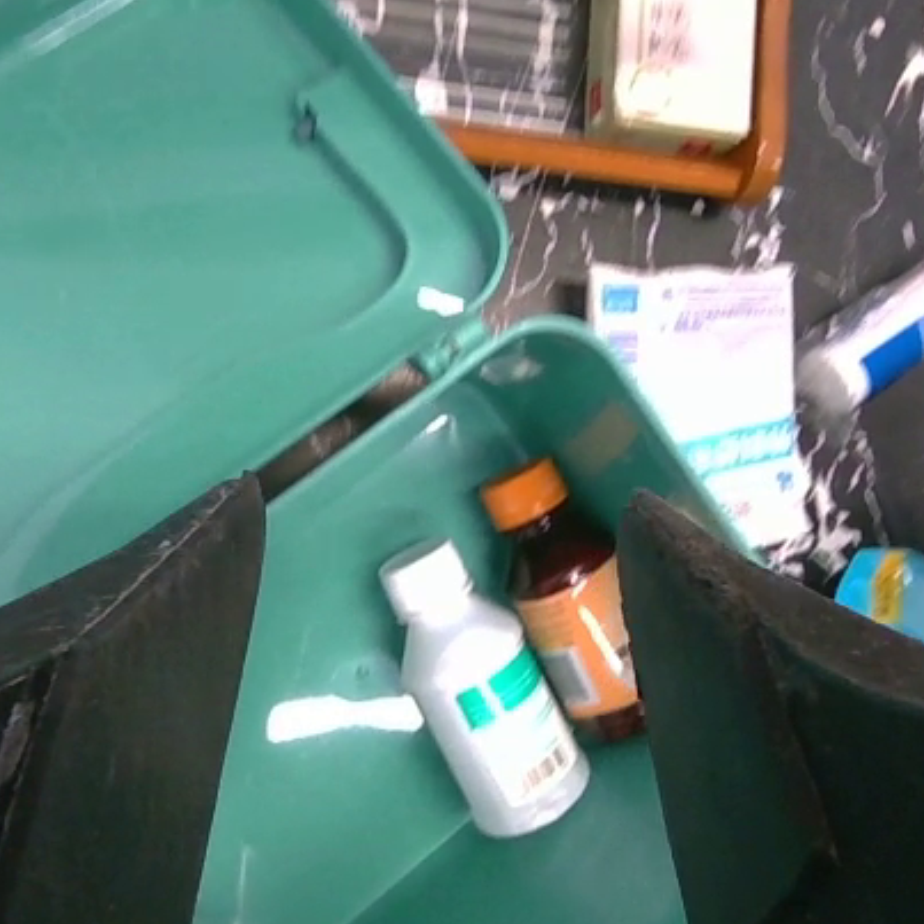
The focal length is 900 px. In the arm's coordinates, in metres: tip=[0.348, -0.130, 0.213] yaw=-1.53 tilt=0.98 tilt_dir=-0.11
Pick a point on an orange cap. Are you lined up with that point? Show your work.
Orange cap: pixel (517, 498)
Spot straight below the gripper: (330, 486)
Gap right in the picture ≈ 0.063 m
Gap up in the picture ≈ -0.004 m
Picture right, in the arm's axes = (cos(yaw), sin(yaw)) = (cos(-1.53), sin(-1.53)) = (0.041, -0.999)
Picture up, in the arm's axes = (-sin(yaw), cos(yaw)) = (0.999, 0.041)
Move = gap right × picture right + gap up × picture up = 0.063 × (0.041, -0.999) + (-0.004) × (0.999, 0.041) = (-0.001, -0.063) m
Goal = tip + move = (0.348, -0.130) + (-0.001, -0.063) = (0.347, -0.193) m
Length of the move = √((-0.001)² + (-0.063)²) = 0.063 m
Lined up (within 0.02 m)? 0.063 ≥ 0.02, so no
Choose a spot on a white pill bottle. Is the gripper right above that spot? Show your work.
White pill bottle: pixel (471, 670)
Spot straight below the gripper: (330, 486)
Gap right in the picture ≈ 0.045 m
Gap up in the picture ≈ -0.061 m
Picture right, in the arm's axes = (cos(yaw), sin(yaw)) = (cos(-1.53), sin(-1.53)) = (0.041, -0.999)
Picture up, in the arm's axes = (-sin(yaw), cos(yaw)) = (0.999, 0.041)
Move = gap right × picture right + gap up × picture up = 0.045 × (0.041, -0.999) + (-0.061) × (0.999, 0.041) = (-0.059, -0.047) m
Goal = tip + move = (0.348, -0.130) + (-0.059, -0.047) = (0.289, -0.177) m
Length of the move = √((-0.059)² + (-0.047)²) = 0.075 m
Lined up (within 0.02 m)? 0.075 ≥ 0.02, so no
